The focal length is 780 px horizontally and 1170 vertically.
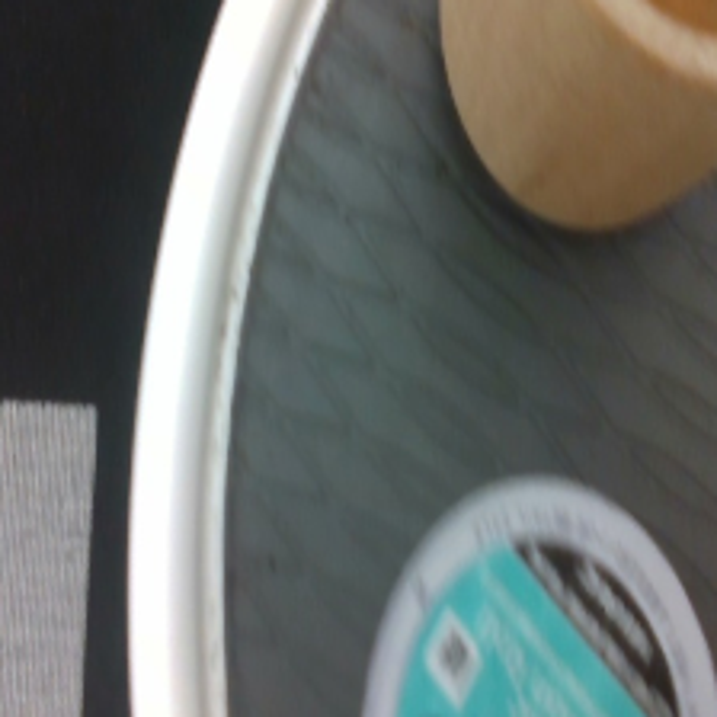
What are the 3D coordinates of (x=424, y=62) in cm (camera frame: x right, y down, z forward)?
(1.1, -4.1, 16.3)

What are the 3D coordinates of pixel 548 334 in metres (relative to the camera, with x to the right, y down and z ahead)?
(0.037, -0.003, 0.162)

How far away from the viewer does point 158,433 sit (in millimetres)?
150

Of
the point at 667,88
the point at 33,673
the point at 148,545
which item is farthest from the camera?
the point at 33,673

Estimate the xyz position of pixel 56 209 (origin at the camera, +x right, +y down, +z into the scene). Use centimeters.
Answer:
(-13.4, -4.3, 33.9)

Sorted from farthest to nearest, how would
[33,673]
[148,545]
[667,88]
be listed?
[33,673], [148,545], [667,88]

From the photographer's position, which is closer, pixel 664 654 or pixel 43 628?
pixel 664 654

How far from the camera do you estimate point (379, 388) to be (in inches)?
6.26

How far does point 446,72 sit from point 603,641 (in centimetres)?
8.6

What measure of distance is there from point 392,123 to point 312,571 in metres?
0.06

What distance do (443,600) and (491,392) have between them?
54mm

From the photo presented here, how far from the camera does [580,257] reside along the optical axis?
163mm

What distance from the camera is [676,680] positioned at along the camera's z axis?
0.366 feet

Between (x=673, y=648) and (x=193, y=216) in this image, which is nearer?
(x=673, y=648)

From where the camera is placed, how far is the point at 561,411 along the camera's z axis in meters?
0.16

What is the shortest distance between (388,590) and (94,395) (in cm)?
21.5

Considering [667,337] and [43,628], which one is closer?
[667,337]

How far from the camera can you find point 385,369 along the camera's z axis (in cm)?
15.9

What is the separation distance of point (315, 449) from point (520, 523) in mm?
55

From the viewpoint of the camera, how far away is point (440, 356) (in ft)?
0.53

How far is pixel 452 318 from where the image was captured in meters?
0.16

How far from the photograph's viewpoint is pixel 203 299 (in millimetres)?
152
